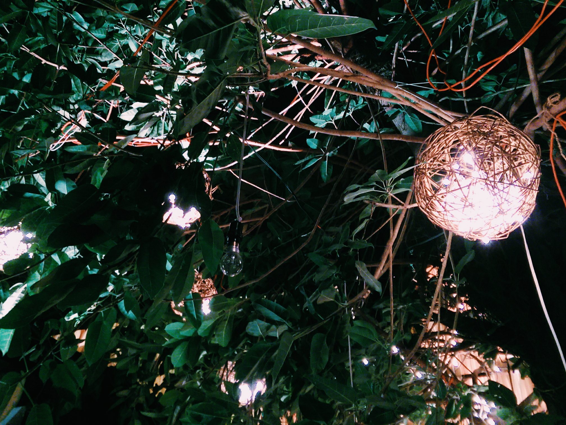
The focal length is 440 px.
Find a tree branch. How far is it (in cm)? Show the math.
Pixel: (340, 132)
Endpoints: (252, 105), (424, 141)
Size in the image = sqrt((424 - 252)^2 + (141 - 105)^2) = 176 px
True size ≈ 49.3 cm
Depth = focal length * true size / size in the image = 440 * 49.3 / 176 = 123.2 cm
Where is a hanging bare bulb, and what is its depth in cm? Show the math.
Pixel: (232, 251)
Endpoints: (230, 276), (236, 219)
Size in the image = sqrt((236 - 230)^2 + (276 - 219)^2) = 57 px
True size ≈ 14.5 cm
Depth = focal length * true size / size in the image = 440 * 14.5 / 57 = 111.9 cm
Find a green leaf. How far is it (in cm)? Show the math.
Pixel: (316, 24)
Endpoints: (267, 21), (375, 27)
Size in the image = sqrt((375 - 267)^2 + (27 - 21)^2) = 108 px
True size ≈ 17.9 cm
Depth = focal length * true size / size in the image = 440 * 17.9 / 108 = 72.9 cm
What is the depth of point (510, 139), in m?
1.003
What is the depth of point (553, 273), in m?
1.552
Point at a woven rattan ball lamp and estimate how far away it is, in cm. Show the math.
Pixel: (477, 177)
Endpoints: (417, 201), (539, 154)
Size in the image = sqrt((539 - 417)^2 + (201 - 154)^2) = 131 px
True size ≈ 30.0 cm
Depth = focal length * true size / size in the image = 440 * 30.0 / 131 = 100.8 cm
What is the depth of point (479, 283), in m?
1.708
